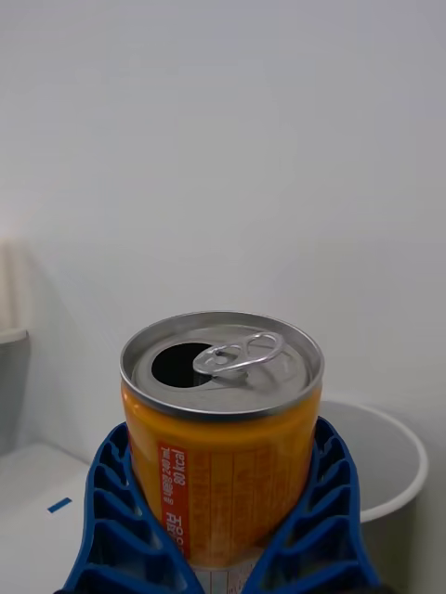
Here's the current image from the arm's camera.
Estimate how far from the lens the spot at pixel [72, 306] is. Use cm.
69.2 cm
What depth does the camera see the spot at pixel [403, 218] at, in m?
0.325 m
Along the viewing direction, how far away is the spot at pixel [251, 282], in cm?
43.3 cm
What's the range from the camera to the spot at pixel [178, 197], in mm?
482 mm
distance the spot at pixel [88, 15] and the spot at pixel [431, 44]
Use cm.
50.0 cm
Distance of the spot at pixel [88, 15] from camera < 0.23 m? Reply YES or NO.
NO
